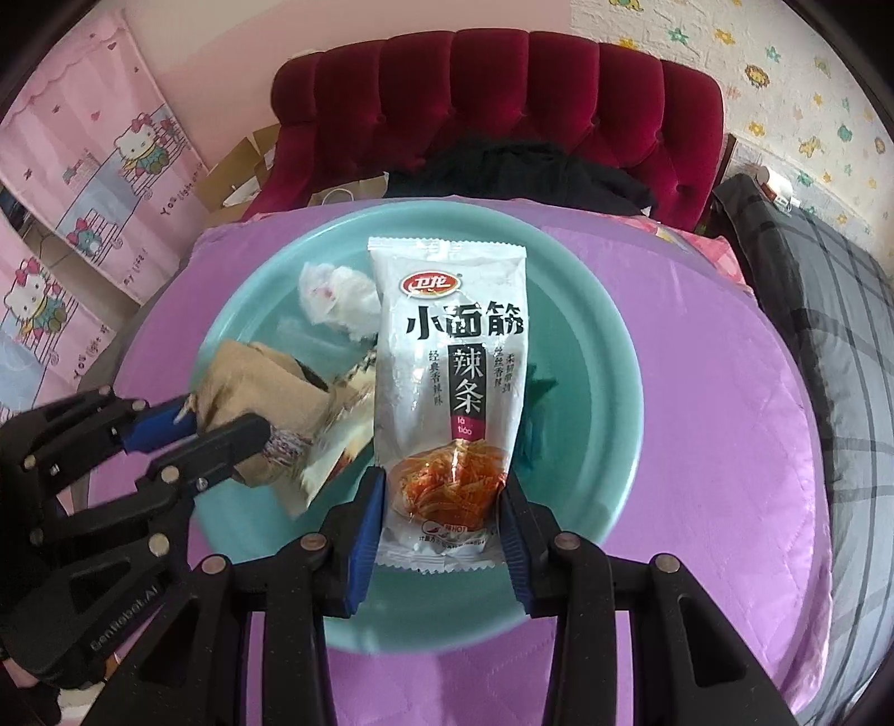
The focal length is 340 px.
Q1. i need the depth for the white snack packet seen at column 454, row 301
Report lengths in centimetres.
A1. Approximately 12.1cm.

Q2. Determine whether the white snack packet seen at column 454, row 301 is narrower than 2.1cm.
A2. No.

